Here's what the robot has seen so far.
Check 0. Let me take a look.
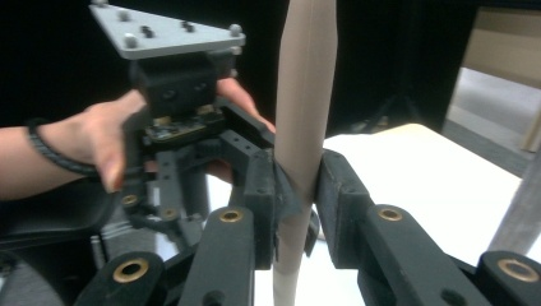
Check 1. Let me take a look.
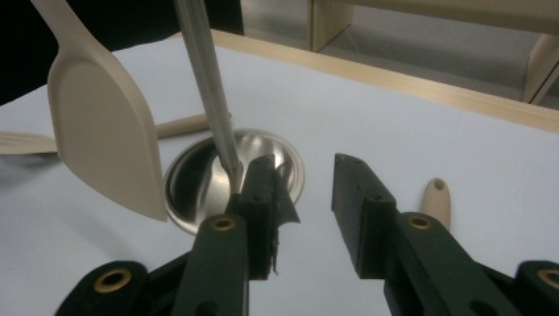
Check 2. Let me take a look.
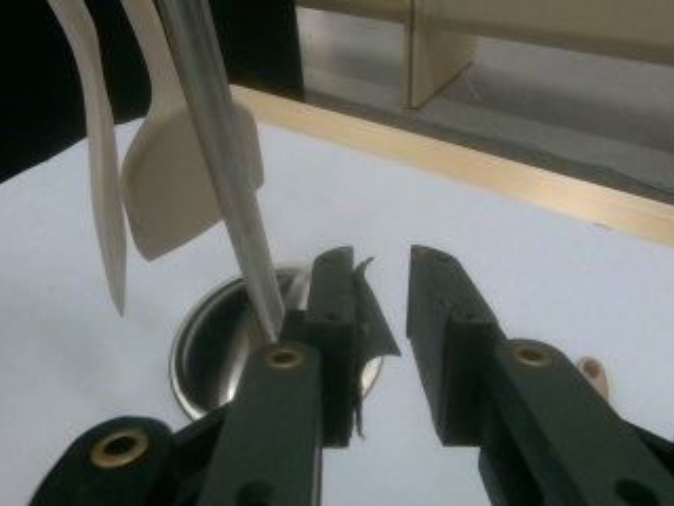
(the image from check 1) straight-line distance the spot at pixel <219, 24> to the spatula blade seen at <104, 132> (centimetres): 143.7
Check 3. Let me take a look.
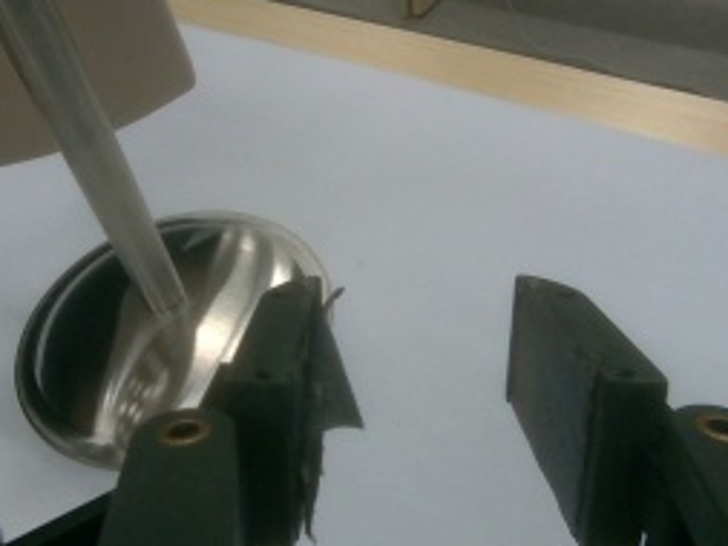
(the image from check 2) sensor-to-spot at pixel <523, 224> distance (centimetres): 38.7
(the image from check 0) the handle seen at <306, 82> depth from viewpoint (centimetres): 8.0
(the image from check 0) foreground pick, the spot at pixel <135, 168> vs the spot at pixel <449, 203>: spot at pixel <135, 168>
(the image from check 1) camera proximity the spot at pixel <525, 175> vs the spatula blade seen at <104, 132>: spatula blade seen at <104, 132>
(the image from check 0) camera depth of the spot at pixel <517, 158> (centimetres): 149.0
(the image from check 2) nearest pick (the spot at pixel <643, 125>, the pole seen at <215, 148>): pole seen at <215, 148>
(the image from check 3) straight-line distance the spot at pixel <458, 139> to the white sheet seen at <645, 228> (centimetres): 11.9
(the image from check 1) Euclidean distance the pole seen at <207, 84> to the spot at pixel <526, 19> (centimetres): 162.0
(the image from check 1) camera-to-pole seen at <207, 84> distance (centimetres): 21.7
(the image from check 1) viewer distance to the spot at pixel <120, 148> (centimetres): 15.5
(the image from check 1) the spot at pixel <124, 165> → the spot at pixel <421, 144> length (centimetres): 29.6
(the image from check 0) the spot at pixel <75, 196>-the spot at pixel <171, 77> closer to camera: spot at pixel <171, 77>
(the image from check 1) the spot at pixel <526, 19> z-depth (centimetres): 123.9
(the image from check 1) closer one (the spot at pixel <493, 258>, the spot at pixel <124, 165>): spot at pixel <124, 165>
